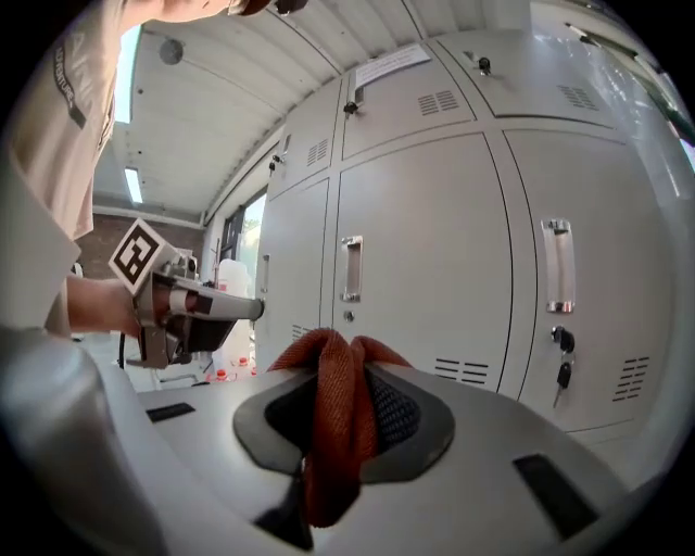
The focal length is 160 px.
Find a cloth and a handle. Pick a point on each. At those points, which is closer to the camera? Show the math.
Cloth: at (337, 409), depth ≈ 7.0 cm
Handle: at (351, 243), depth ≈ 27.5 cm
Depths: 7.0 < 27.5
Answer: cloth
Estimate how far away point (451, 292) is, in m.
0.18
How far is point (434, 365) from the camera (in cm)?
18.7
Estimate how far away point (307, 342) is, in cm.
9.0
